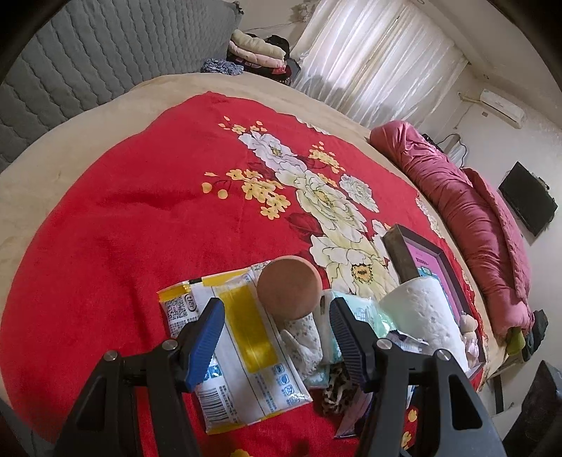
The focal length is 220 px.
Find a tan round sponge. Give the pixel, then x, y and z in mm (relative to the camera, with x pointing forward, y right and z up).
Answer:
(288, 288), at (120, 6, -24)

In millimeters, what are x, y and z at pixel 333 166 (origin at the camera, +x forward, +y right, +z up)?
(477, 131, 187)

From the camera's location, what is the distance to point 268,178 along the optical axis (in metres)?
0.32

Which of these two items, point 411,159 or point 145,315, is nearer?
point 145,315

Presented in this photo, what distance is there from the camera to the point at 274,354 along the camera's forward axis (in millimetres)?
126

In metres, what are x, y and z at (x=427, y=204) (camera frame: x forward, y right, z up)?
(0.831, 0.705, 0.196)

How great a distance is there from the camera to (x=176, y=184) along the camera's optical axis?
21.6cm

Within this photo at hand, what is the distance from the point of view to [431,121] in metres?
2.30

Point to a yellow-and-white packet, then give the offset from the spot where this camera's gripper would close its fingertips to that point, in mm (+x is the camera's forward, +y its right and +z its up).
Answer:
(242, 347), offset (-5, -23, -30)

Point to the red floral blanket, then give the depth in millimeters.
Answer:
(140, 218), 174 millimeters

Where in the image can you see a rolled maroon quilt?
[467, 210]

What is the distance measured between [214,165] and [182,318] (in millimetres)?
214

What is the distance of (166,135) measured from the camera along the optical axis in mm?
268

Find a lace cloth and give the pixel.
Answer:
(303, 346)

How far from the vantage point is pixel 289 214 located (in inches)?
10.82

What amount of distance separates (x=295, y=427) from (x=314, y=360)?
66 mm

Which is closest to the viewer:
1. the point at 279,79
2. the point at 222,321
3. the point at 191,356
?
the point at 191,356

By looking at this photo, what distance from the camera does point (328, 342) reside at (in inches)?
5.12

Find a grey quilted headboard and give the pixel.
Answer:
[87, 63]

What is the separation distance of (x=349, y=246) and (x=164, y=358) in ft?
0.88

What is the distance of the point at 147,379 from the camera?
53 millimetres

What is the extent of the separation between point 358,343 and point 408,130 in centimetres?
131.6

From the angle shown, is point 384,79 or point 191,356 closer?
point 191,356
